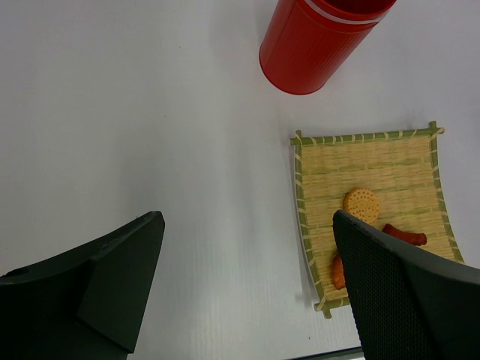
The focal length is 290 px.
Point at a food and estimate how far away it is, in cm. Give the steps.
Pixel: (361, 202)
Edges: (347, 194), (379, 212)
Apparent span = sqrt((379 - 347)^2 + (212 - 194)^2) = 37 px
True span: about 4.7 cm
Depth = focal length * true span / apparent span = 290 * 4.7 / 37 = 36.8 cm
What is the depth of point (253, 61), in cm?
39.8
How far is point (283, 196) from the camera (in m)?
0.369
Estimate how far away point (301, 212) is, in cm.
36.1
